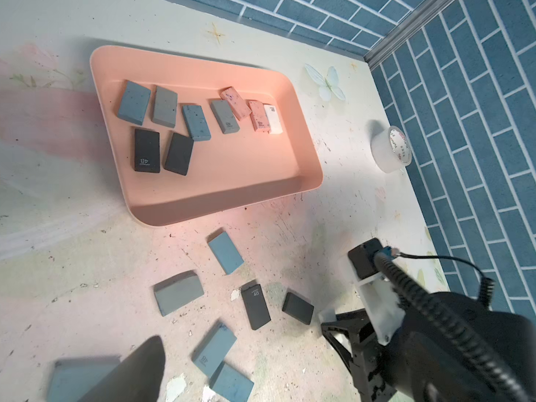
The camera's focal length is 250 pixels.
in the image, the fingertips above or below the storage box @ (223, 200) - Below.
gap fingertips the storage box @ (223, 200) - 248mm.
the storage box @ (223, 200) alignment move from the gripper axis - Left: 82mm, down: 61mm.
